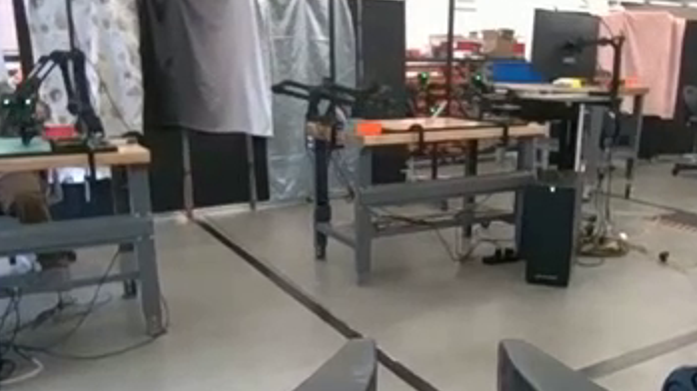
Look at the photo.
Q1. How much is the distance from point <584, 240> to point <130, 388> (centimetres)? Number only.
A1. 306

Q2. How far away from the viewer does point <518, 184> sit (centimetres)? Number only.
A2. 386

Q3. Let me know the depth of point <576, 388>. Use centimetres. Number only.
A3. 8

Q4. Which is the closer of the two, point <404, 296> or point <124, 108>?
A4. point <404, 296>

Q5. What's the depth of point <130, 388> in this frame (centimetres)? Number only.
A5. 257

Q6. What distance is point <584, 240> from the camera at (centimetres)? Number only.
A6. 430

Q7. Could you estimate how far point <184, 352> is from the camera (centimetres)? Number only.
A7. 290

